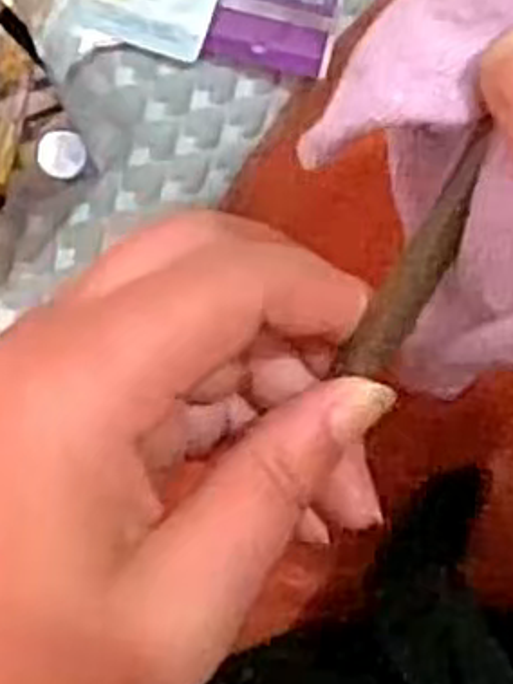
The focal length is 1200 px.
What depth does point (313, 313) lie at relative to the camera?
0.804 feet

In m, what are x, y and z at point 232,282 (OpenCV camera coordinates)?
(-0.005, -0.012, 0.237)

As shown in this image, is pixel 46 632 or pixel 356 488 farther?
pixel 356 488

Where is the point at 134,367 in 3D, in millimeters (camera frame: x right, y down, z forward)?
(-22, 4, 227)

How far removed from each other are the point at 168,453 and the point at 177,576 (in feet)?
0.146

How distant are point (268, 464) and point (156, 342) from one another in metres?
0.040

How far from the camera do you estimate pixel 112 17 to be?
408mm

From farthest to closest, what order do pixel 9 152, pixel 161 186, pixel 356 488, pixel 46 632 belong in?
pixel 161 186 → pixel 9 152 → pixel 356 488 → pixel 46 632

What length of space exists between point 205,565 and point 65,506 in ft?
0.110

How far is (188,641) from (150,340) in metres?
0.058

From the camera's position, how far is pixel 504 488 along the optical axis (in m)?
0.416

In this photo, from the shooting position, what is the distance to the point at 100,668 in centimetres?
23.4

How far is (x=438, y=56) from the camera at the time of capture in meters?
0.197

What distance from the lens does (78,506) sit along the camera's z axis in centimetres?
22.5

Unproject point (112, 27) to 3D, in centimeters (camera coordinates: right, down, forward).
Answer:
(-5.0, -10.9, 40.8)

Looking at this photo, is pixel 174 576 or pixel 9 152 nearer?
pixel 174 576

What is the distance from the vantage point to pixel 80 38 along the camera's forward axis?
0.408 meters

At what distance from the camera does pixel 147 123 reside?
0.414 m

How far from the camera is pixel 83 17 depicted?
0.408 m

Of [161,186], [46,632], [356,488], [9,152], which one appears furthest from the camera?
[161,186]

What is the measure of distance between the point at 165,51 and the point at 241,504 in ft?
0.687

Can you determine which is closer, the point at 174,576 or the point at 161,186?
the point at 174,576
